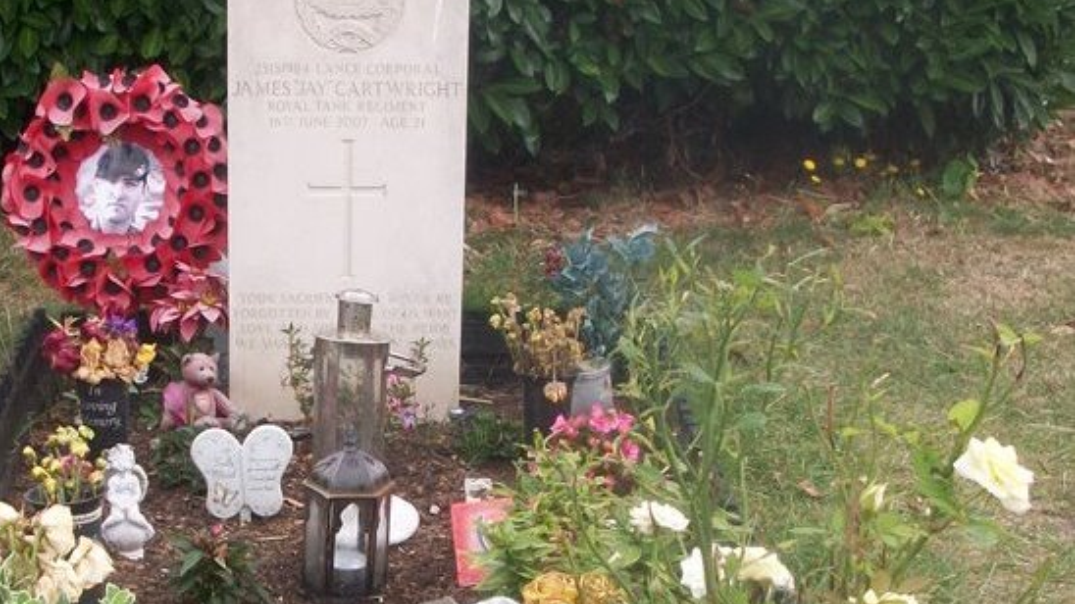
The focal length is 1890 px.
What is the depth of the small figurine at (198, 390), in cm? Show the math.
Edge pixels: (198, 351), (198, 427)
Real span ~ 22.7 cm
Span in pixels = 427 - 351 = 76 px
Distance = focal length * real span / span in pixels = 1890 * 22.7 / 76 = 564.5 cm
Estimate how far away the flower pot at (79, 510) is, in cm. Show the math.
Edge pixels: (22, 503), (103, 510)
Real span ~ 21.1 cm
Span in pixels = sqrt((103 - 22)**2 + (510 - 503)**2) = 81 px
Distance = focal length * real span / span in pixels = 1890 * 21.1 / 81 = 492.3 cm
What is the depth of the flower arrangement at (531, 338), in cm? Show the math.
Edge pixels: (489, 323), (584, 323)
Real span ~ 27.7 cm
Span in pixels = 584 - 489 = 95 px
Distance = focal length * real span / span in pixels = 1890 * 27.7 / 95 = 551.1 cm
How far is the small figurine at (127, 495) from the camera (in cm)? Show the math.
Edge pixels: (129, 444), (122, 559)
Real span ~ 30.0 cm
Span in pixels = sqrt((129 - 122)**2 + (559 - 444)**2) = 115 px
Distance = focal length * real span / span in pixels = 1890 * 30.0 / 115 = 493.0 cm
